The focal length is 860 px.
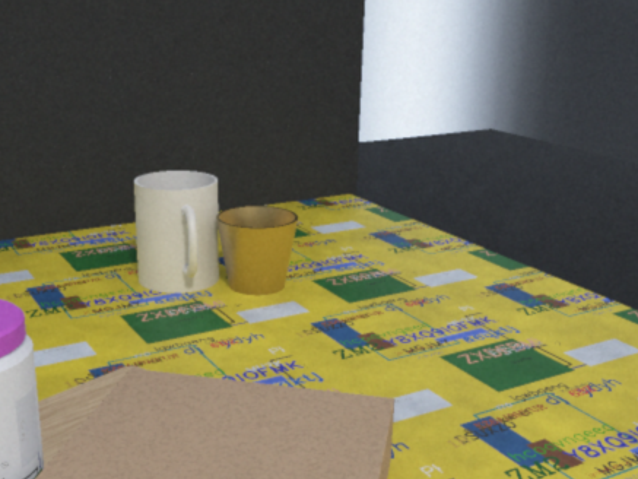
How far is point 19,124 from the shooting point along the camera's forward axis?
1028 mm

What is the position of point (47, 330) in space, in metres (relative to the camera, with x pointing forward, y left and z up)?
(0.795, 0.256, -0.086)

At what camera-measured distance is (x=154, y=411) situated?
1.825ft

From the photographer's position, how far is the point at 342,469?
499mm

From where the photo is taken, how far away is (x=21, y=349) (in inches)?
18.50

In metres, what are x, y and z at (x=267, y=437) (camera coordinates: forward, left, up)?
(0.530, 0.032, -0.123)

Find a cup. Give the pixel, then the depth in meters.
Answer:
(257, 247), 0.873 meters

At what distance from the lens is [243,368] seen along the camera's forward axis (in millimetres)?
732

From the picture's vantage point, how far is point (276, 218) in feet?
3.082

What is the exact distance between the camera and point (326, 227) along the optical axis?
1146 millimetres

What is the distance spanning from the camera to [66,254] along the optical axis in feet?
3.305

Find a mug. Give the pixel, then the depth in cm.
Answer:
(177, 231), 87.9 cm
